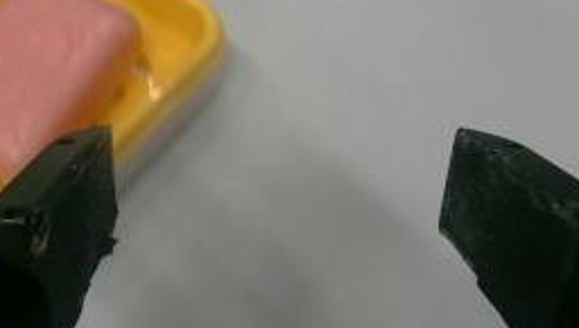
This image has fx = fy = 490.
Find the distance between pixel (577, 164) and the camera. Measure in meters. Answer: 0.237 m.
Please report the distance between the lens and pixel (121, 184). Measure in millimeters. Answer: 187 mm.
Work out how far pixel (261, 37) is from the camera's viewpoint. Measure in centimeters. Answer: 23.5 cm.
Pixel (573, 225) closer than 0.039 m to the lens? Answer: No.
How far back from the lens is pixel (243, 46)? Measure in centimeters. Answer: 23.1 cm.
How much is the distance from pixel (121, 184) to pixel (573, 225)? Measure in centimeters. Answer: 15.5 cm.
